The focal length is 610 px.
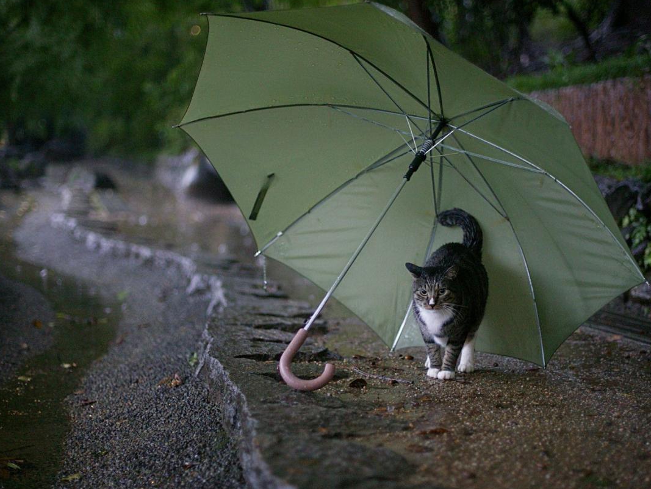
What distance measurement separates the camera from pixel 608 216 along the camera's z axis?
126 inches

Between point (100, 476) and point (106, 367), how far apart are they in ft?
6.10

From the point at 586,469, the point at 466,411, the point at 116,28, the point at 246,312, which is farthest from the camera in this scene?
the point at 116,28

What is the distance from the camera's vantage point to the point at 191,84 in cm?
1824

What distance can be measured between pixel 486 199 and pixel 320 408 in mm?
1696

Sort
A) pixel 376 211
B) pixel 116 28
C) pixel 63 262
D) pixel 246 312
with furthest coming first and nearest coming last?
pixel 116 28, pixel 63 262, pixel 246 312, pixel 376 211

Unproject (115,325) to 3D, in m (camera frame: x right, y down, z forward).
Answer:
(-2.11, 0.81, 6.18)

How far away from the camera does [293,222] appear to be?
3776 millimetres

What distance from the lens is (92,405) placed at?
4108 mm

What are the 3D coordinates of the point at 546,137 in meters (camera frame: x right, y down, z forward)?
(1.12, -0.55, 3.11)

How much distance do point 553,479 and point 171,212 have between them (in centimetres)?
1330

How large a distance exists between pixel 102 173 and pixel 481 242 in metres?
17.8

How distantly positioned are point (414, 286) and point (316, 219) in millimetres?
731

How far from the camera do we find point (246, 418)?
2733 mm

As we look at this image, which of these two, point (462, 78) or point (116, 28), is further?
point (116, 28)

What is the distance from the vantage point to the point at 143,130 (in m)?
28.8

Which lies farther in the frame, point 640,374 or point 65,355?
point 65,355

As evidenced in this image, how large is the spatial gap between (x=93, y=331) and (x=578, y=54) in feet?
28.9

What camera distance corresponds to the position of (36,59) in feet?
45.9

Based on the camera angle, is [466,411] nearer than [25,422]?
Yes

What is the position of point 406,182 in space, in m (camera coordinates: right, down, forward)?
(0.49, -0.38, 3.74)

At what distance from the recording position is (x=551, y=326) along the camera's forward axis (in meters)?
3.71

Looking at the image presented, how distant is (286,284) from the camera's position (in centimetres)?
739
